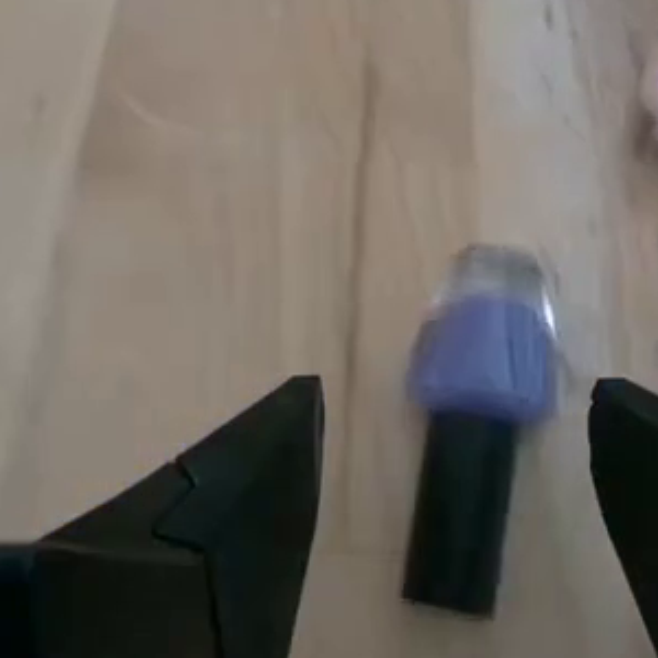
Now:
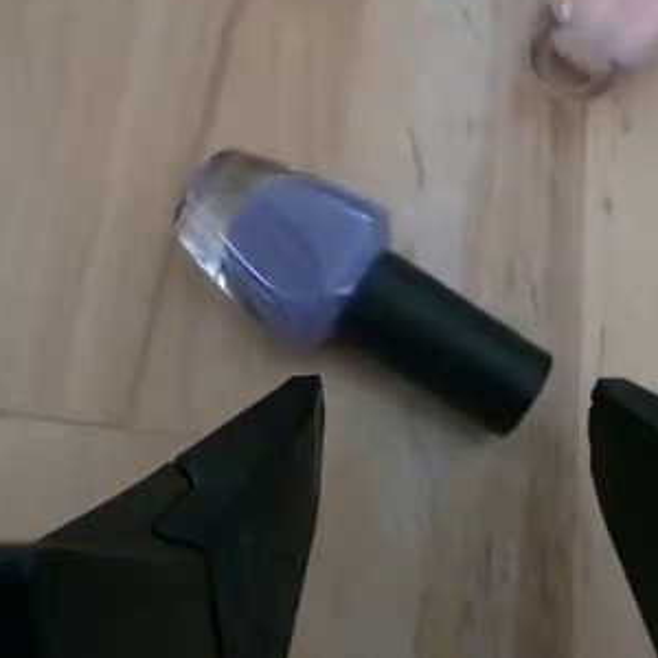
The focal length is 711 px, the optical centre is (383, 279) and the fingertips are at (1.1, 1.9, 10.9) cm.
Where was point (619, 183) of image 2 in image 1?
out of view
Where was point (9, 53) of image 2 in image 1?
[184, 233]
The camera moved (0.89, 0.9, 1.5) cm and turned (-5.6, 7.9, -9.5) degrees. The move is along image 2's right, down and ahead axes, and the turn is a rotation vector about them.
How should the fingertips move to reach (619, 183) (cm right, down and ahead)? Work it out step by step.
Match in image 1: out of view, so can't triangulate
Depth ≈ 13.8 cm
Right of the camera = (x - centre x) · depth / focal length = (619 - 383) · 13.8 / 711 = 4.6 cm
Down from the camera = (y - centre y) · depth / focal length = (183 - 279) · 13.8 / 711 = -1.9 cm
Offset = (right, down, depth) - fingertips = (4.6, -1.9, 13.8) - (1.1, 1.9, 10.9) = (3.5, -3.8, 2.9) cm
Between the fingers? no
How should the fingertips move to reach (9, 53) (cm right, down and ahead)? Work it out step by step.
Match in image 1: (184, 233)
Lens distortion: small
With the camera's turn undone = (184, 233) rotated by (5.6, -7.9, 9.5) degrees = (87, 116)
Shift in x = 87 - 9 = 78 px
Pixels from centre = 87 - 383 = -296 px
Depth = (focal length · move right - pixels from centre · move ahead) / shift = (711 · 0.89 - (-296) · 1.5) / 78 = (632.79 - (-444)) / 78 = 1076.79 / 78 = 13.8 cm
Right of the camera = (x - centre x) · depth / focal length = (9 - 383) · 13.8 / 711 = -7.3 cm
Down from the camera = (y - centre y) · depth / focal length = (53 - 279) · 13.8 / 711 = -4.4 cm
Offset = (right, down, depth) - fingertips = (-7.3, -4.4, 13.8) - (1.1, 1.9, 10.9) = (-8.4, -6.3, 2.9) cm
Between the fingers? no
